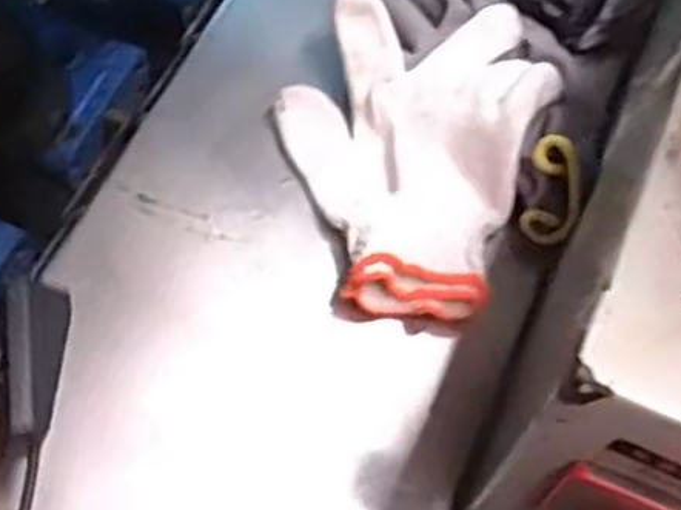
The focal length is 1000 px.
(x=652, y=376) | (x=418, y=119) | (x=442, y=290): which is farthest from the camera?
(x=418, y=119)

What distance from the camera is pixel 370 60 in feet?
1.813

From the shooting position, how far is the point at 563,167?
520 mm

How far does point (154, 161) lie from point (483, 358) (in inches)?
7.96

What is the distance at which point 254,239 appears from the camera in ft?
1.682

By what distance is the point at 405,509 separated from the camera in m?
0.455

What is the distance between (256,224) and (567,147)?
0.529 ft

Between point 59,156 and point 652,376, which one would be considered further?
point 59,156

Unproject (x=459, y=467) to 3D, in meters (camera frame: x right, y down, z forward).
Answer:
(0.056, 0.101, 0.470)

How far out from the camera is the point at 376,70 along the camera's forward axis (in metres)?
0.551

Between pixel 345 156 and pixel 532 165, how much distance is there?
97 mm

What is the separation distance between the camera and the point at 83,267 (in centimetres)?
49.2

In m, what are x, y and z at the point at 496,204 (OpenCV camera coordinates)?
(0.081, -0.026, 0.532)

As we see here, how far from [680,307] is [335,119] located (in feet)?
0.834

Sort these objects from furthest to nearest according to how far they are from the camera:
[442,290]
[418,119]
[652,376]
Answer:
[418,119] > [442,290] > [652,376]

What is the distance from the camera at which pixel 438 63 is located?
55.8 centimetres

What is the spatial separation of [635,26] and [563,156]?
15.2 cm

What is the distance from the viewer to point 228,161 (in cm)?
53.6

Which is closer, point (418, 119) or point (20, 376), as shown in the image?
point (20, 376)

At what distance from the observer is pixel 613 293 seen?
336 millimetres

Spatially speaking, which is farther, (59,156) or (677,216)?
(59,156)

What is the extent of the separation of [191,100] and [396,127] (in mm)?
122

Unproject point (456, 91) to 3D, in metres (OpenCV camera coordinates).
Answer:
(0.061, -0.086, 0.547)
